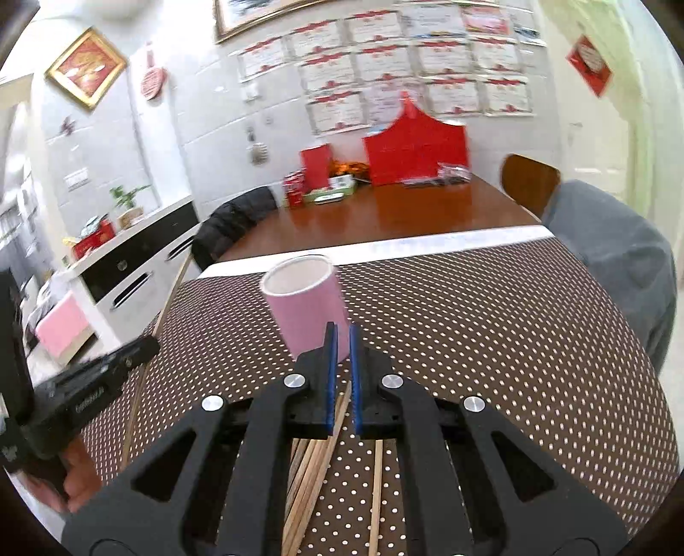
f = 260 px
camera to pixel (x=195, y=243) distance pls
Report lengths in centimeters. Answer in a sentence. Relative to the camera, pixel (x=195, y=243) sits at a depth of 75.2 cm.
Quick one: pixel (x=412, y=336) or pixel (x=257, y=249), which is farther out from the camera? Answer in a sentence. Between pixel (x=257, y=249) and pixel (x=412, y=336), the more distant from the lens is pixel (x=257, y=249).
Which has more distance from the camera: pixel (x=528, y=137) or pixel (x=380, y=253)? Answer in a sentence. In terms of distance to the camera, between pixel (x=380, y=253) and pixel (x=528, y=137) the larger belongs to pixel (x=528, y=137).
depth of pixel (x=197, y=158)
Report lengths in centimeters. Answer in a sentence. Pixel (x=197, y=158) lies at roughly 127.6 cm from the camera.
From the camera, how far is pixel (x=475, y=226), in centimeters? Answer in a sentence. The distance from the camera to pixel (x=475, y=226) is 51.3 cm.
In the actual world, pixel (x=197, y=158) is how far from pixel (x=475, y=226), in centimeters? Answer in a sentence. The actual distance between pixel (x=197, y=158) and pixel (x=475, y=226) is close to 146.3 cm.
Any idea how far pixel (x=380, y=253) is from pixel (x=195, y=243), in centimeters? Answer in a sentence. The actual distance between pixel (x=380, y=253) and pixel (x=195, y=243) is close to 60.7 cm.
